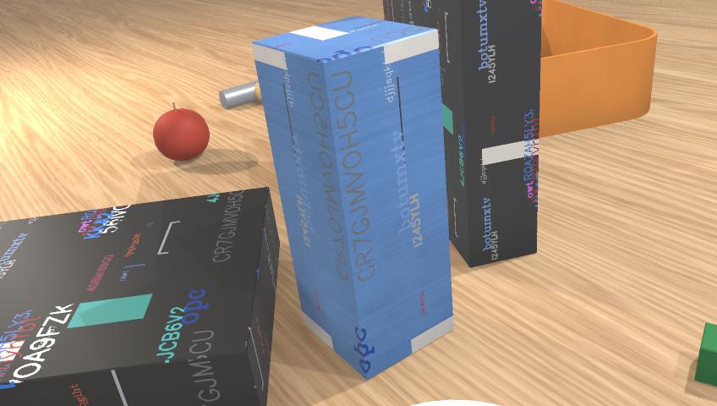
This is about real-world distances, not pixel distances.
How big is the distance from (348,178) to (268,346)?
0.14m

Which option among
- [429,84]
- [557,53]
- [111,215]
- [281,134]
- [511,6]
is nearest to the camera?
[429,84]

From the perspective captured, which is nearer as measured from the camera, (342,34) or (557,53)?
(342,34)

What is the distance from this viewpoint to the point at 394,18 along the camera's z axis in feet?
1.78

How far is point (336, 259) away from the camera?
0.35 metres

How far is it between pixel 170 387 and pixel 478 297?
21.4cm

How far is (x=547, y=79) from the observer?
65.0 centimetres

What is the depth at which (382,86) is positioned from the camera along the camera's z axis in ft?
1.04

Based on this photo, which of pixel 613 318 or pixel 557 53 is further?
pixel 557 53

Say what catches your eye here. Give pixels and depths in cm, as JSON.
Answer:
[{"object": "box", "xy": [362, 183], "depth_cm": 32.9}]

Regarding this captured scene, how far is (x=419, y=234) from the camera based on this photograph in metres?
0.37

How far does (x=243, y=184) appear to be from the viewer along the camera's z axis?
65.6cm

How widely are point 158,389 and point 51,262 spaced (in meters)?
0.16

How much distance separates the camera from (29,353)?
0.35 m

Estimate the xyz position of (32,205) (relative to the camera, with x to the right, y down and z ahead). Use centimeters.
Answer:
(-34.6, 0.2, 67.0)

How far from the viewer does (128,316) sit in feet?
1.22

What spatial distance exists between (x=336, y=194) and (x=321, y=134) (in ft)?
0.11

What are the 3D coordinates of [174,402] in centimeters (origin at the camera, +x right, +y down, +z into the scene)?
(-10.1, 10.9, 34.6)
